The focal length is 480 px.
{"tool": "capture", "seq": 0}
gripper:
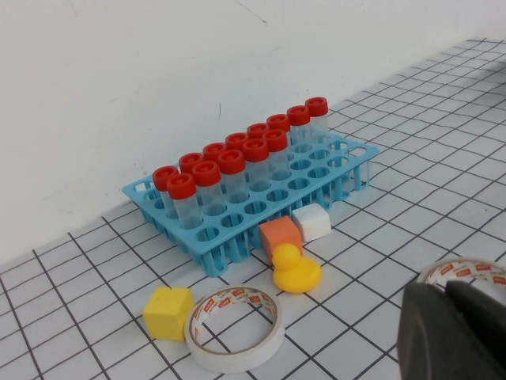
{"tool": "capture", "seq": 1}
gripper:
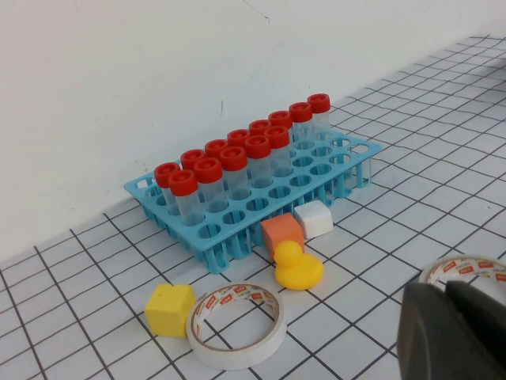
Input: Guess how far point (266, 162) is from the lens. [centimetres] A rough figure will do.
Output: Relative to the camera, point (266, 162) sits at a depth of 54 centimetres.
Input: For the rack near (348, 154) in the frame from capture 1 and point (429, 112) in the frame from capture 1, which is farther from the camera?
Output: When the rack near (348, 154) in the frame from capture 1 and point (429, 112) in the frame from capture 1 are compared by camera distance, the farther is point (429, 112) in the frame from capture 1.
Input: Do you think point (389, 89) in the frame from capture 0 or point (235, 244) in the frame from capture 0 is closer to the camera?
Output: From the camera's viewpoint, the closer of point (389, 89) in the frame from capture 0 and point (235, 244) in the frame from capture 0 is point (235, 244) in the frame from capture 0.
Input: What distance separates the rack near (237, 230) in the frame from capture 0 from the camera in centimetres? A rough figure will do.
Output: Seen from the camera, the rack near (237, 230) in the frame from capture 0 lies at a depth of 50 centimetres.
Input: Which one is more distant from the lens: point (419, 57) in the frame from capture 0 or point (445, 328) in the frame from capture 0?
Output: When point (419, 57) in the frame from capture 0 and point (445, 328) in the frame from capture 0 are compared by camera distance, the farther is point (419, 57) in the frame from capture 0.
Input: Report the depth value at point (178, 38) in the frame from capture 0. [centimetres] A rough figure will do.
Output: The distance between the lens and point (178, 38) in the frame from capture 0 is 63 centimetres.
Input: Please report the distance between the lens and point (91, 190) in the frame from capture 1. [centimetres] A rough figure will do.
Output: The distance from the camera to point (91, 190) in the frame from capture 1 is 63 centimetres.
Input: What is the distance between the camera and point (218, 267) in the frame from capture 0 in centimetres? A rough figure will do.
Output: In camera coordinates, point (218, 267) in the frame from capture 0 has a depth of 52 centimetres.
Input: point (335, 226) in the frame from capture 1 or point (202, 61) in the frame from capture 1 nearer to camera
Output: Between point (335, 226) in the frame from capture 1 and point (202, 61) in the frame from capture 1, the lens is nearest to point (335, 226) in the frame from capture 1.
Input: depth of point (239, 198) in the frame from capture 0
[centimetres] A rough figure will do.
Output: Point (239, 198) in the frame from capture 0 is at a depth of 54 centimetres.
